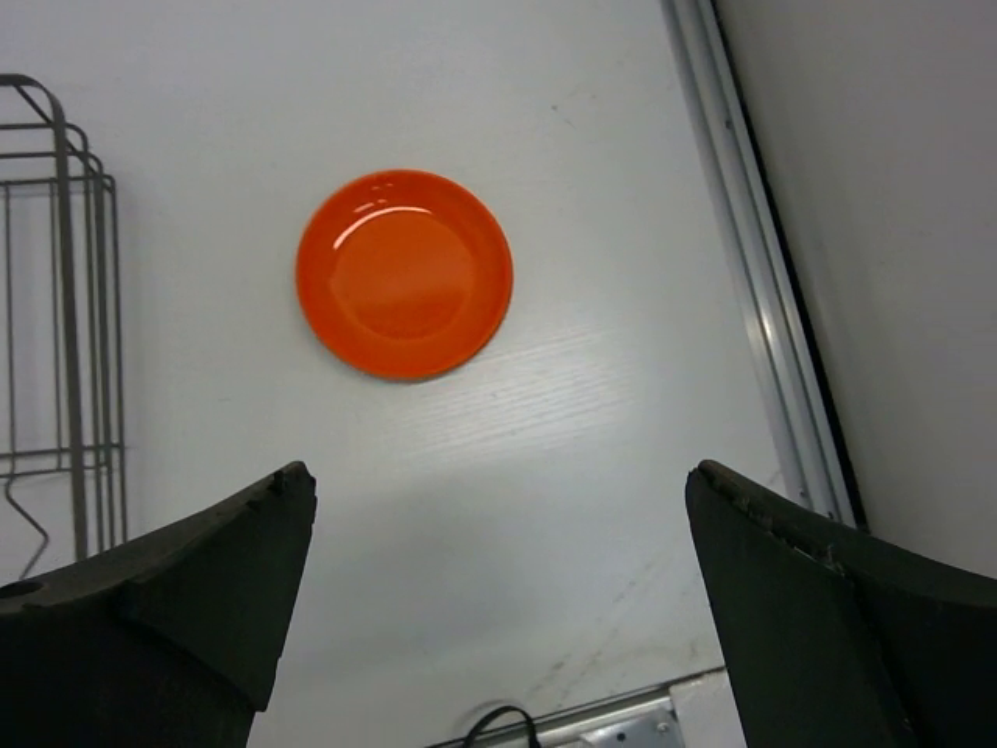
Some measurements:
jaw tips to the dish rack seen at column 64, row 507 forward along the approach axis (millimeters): 137
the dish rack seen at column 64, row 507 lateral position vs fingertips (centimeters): 30.7 left
